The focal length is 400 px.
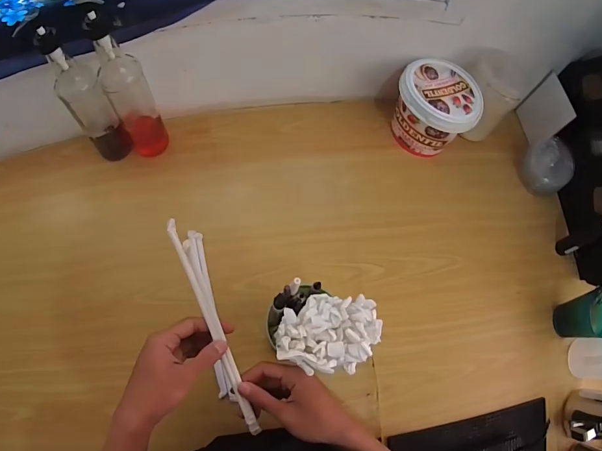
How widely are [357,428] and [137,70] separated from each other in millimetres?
505

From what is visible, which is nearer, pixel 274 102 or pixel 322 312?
pixel 322 312

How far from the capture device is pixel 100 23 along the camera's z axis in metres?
0.368

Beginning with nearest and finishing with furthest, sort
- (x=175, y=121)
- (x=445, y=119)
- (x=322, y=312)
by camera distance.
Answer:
1. (x=322, y=312)
2. (x=445, y=119)
3. (x=175, y=121)

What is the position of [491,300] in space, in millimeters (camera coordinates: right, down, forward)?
(313, 109, 589)

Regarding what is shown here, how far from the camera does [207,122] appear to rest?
0.670 metres

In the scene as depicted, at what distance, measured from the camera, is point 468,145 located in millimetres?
690

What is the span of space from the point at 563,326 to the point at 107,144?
2.678 ft

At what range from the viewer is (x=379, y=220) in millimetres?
631

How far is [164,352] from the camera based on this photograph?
1.257 ft

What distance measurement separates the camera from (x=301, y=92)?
681mm

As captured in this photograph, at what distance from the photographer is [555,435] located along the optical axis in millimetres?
523

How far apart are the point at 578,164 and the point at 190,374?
0.730m

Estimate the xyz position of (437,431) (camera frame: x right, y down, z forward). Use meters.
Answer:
(0.212, 0.294, 0.512)

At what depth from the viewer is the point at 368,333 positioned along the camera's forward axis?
0.315 m

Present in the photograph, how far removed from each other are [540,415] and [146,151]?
0.794 meters

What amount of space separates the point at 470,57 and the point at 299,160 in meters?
0.343

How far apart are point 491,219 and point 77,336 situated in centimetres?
71.5

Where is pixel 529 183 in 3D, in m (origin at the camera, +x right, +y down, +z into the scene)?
(0.440, -0.099, 0.679)

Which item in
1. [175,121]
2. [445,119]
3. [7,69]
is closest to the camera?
[7,69]

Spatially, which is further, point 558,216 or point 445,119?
point 558,216

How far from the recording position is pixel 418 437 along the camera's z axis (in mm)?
505

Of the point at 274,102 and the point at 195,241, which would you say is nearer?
the point at 195,241
